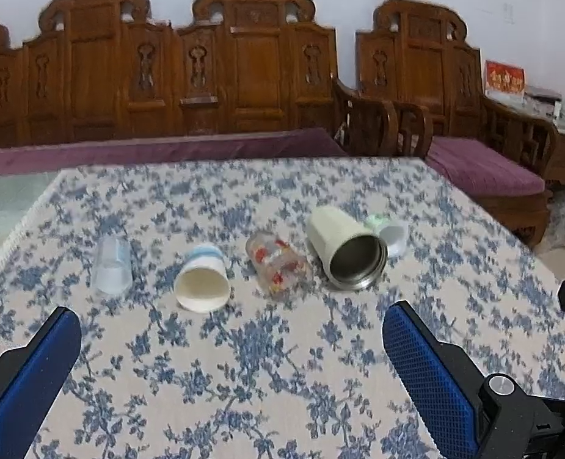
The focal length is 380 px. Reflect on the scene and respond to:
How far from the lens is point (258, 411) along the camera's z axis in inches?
13.90

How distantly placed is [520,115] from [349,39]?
865mm

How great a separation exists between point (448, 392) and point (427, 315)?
0.45 metres

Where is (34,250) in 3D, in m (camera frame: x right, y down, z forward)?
(-0.425, 0.044, 0.547)

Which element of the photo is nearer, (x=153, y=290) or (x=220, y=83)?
(x=153, y=290)

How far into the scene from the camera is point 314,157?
4.299 feet

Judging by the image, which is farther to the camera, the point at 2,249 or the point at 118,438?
the point at 2,249

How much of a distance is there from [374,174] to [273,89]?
792 mm

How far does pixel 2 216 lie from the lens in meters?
0.64

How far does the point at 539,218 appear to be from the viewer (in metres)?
1.31

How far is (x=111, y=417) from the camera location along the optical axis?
32.0 cm

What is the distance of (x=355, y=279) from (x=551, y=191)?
1.36 metres

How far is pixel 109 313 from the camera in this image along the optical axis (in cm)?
45.0

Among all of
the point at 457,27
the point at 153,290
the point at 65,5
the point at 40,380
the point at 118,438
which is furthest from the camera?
the point at 457,27

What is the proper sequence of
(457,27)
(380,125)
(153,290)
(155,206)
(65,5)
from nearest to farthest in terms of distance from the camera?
(153,290), (155,206), (380,125), (65,5), (457,27)

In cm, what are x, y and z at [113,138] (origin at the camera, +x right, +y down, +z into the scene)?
(-71.6, -38.7, 145.4)

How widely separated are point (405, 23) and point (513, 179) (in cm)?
86.6

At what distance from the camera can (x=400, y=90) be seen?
1.61 m

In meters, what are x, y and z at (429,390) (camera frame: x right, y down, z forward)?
(0.040, 0.043, 0.089)

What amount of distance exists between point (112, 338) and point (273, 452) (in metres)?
0.24

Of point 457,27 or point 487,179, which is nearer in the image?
point 487,179

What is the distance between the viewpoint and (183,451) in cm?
30.1

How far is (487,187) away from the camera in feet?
3.87
